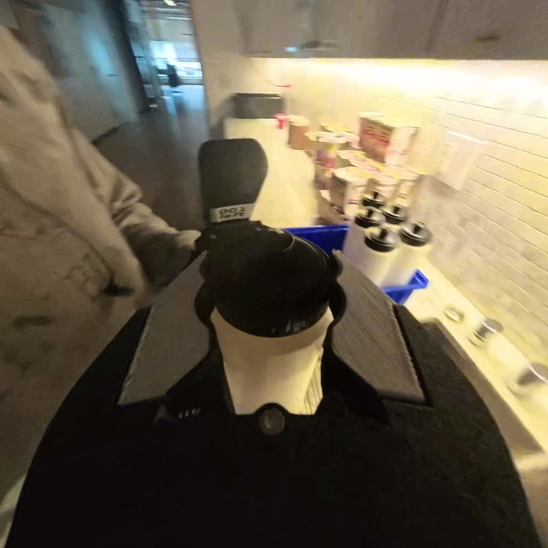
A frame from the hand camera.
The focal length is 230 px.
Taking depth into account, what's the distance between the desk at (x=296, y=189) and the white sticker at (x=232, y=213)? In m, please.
0.99
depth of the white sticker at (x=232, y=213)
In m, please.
0.20
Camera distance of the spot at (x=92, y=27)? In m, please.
4.76
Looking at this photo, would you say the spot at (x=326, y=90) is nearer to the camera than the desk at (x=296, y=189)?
no
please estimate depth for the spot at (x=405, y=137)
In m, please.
0.73
